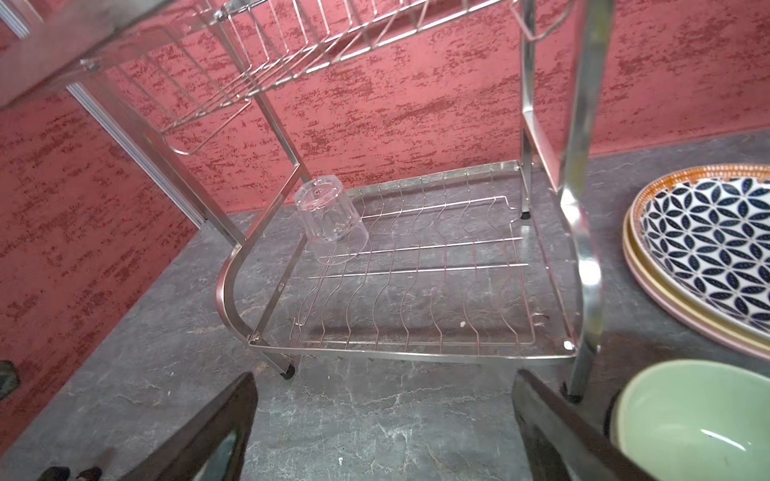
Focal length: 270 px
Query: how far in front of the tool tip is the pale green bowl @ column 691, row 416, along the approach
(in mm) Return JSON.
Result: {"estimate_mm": 46}
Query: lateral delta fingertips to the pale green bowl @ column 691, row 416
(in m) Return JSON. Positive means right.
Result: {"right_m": 0.210}
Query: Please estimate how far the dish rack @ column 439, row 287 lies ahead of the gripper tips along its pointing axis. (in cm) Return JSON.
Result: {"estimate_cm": 23.3}
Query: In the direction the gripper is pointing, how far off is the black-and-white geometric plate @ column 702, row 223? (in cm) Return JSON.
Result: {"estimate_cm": 19.7}
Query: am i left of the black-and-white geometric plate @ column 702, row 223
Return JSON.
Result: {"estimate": true}
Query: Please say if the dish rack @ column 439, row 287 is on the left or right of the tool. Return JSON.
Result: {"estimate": "right"}
